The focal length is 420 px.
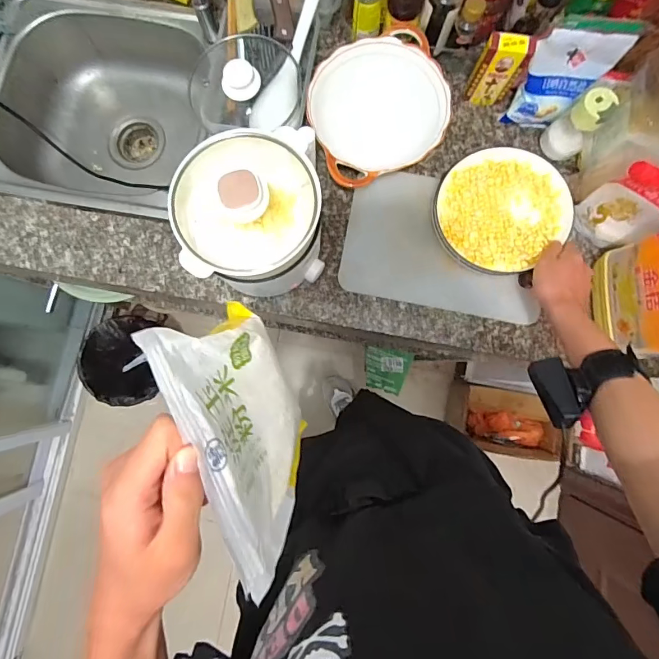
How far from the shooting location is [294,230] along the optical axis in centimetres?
52.9

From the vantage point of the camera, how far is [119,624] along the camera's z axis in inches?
9.74

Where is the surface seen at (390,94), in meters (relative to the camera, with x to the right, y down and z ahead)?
(0.088, -0.346, 0.602)

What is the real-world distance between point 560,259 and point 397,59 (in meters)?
0.354

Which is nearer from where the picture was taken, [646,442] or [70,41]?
[646,442]

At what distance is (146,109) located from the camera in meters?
0.789

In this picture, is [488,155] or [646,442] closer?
[646,442]

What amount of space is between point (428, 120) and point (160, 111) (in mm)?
514

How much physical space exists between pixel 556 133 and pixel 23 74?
0.892 meters

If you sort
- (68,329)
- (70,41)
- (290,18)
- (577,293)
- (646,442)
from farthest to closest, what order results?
(68,329)
(70,41)
(290,18)
(577,293)
(646,442)

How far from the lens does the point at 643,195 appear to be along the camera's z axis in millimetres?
533

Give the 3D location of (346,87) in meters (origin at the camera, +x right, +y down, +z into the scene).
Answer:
(0.025, -0.357, 0.600)

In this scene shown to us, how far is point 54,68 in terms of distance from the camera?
0.727 metres

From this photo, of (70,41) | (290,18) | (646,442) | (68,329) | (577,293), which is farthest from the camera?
(68,329)

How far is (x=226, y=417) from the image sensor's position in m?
0.274

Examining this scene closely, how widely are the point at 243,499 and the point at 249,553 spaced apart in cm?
2.8

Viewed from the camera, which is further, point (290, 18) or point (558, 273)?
point (290, 18)

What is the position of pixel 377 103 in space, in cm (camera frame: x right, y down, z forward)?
(7.0, -33.6, 61.0)

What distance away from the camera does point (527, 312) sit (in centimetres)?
63.1

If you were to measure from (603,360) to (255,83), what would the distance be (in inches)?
21.40

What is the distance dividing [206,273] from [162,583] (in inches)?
11.83

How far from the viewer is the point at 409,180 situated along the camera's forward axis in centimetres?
60.2

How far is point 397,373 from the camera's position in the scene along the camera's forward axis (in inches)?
45.54
